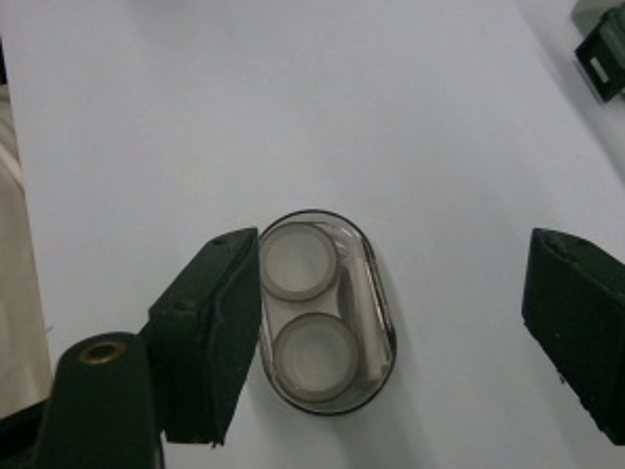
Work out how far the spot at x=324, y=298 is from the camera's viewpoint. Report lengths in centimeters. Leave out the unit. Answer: 14.3
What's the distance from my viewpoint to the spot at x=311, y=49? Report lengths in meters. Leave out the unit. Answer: 0.199
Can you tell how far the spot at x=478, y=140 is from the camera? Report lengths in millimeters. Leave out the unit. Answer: 180
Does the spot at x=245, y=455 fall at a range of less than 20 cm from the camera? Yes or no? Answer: Yes
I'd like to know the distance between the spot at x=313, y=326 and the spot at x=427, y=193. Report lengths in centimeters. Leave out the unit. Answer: 7.0
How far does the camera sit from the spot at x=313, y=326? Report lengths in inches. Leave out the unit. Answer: 5.5
